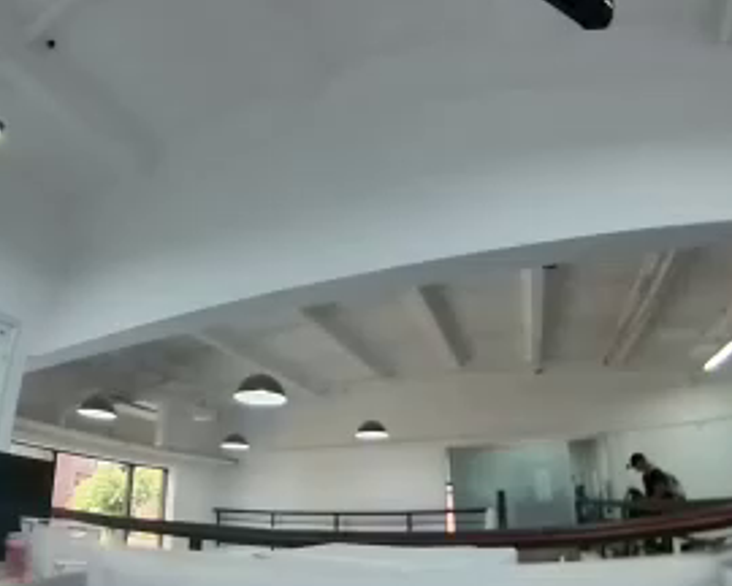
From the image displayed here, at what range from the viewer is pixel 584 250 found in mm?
1631

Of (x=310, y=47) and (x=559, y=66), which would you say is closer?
(x=559, y=66)

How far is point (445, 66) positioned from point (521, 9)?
0.62 meters

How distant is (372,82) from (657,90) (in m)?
1.62

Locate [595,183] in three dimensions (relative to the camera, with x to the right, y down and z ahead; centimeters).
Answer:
(99.0, -51.0, 165.2)

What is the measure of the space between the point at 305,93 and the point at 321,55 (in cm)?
28.0

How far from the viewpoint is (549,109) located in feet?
6.30

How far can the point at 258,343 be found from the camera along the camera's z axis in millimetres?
5823

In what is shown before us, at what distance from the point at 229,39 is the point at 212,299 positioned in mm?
1684

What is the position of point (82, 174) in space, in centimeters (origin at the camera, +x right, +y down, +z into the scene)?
(-238.8, -107.1, 312.9)

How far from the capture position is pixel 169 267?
2495 mm

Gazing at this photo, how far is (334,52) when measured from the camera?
2572mm

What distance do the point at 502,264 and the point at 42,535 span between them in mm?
2245

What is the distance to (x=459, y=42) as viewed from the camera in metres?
2.42

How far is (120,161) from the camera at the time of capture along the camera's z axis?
2.89 m

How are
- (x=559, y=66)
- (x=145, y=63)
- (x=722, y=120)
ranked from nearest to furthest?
(x=722, y=120), (x=559, y=66), (x=145, y=63)

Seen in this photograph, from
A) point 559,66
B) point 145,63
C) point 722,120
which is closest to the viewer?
point 722,120

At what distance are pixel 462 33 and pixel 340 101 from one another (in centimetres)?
88.5

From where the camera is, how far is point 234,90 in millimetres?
2776

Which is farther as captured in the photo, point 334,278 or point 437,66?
point 437,66

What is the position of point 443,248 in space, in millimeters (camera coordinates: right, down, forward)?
(335, -200, 1779)

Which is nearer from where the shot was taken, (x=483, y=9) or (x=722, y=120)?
(x=722, y=120)

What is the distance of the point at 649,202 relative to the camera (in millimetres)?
1520
